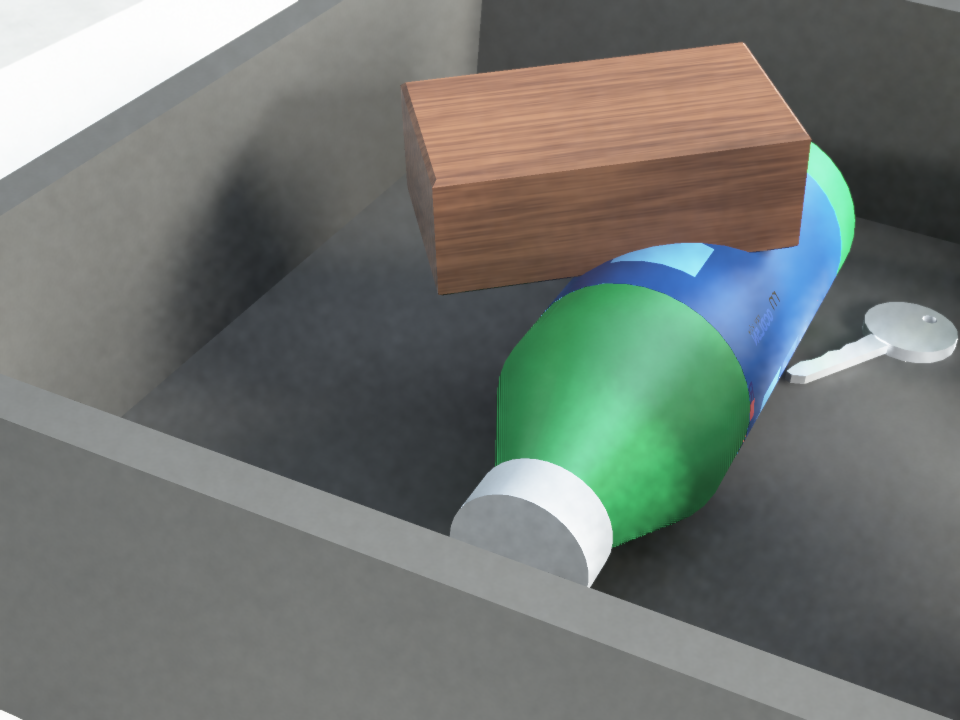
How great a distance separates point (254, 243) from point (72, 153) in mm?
84

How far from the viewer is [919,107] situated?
46.6cm

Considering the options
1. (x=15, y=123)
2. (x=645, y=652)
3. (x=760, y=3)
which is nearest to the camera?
(x=645, y=652)

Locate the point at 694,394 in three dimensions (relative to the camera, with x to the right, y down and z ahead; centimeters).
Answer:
(4.5, 0.7, 32.5)

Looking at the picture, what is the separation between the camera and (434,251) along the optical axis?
35.0cm

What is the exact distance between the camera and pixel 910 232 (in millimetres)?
486

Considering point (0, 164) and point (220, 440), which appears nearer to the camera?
point (220, 440)

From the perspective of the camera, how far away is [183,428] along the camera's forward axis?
0.378 metres

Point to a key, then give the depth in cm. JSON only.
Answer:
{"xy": [888, 337], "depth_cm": 42.7}

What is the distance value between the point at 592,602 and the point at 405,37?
27.2 cm

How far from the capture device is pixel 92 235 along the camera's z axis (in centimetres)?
34.6

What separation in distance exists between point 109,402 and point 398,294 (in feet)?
0.313

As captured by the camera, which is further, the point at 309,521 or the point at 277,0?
the point at 277,0

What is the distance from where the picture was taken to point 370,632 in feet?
0.805

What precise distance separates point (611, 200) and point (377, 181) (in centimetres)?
14.5

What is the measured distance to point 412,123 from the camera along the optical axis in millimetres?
358

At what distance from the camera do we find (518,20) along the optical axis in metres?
0.510

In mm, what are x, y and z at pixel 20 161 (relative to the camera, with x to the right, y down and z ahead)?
(-146, -63, 493)
